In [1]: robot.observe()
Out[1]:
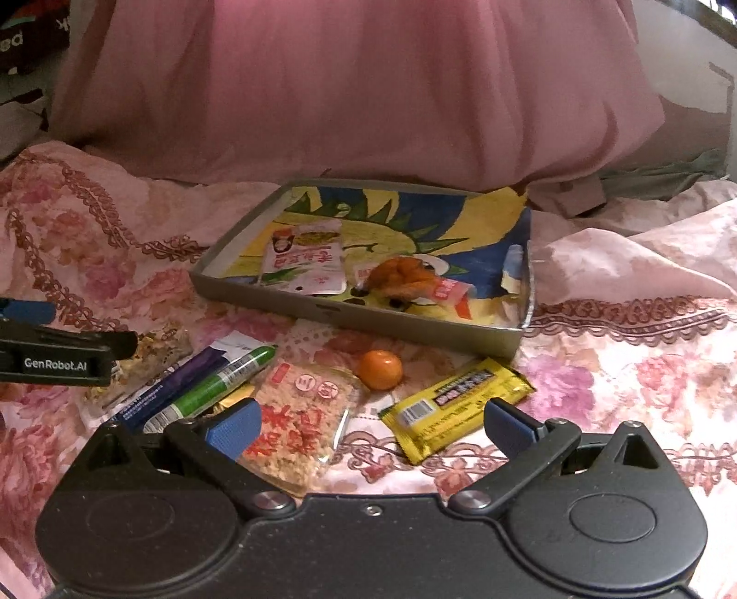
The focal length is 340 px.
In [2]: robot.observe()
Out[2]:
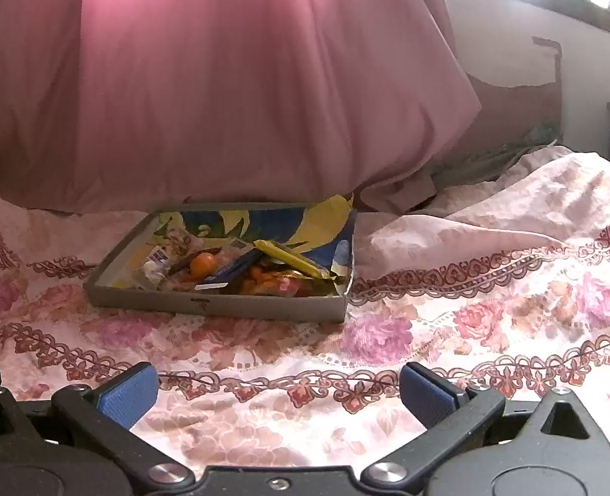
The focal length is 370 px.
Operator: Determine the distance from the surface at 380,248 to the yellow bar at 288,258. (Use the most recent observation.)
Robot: about 119 mm
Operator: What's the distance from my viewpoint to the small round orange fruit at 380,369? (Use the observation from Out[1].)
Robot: about 262 mm
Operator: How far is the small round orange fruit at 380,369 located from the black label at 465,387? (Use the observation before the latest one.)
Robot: about 67 mm
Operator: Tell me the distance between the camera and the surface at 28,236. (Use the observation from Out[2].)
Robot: about 588 mm
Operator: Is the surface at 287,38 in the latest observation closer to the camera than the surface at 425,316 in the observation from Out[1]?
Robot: no
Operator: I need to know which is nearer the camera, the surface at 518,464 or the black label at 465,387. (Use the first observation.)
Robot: the surface at 518,464
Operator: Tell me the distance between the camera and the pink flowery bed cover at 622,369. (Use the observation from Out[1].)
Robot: about 254 mm
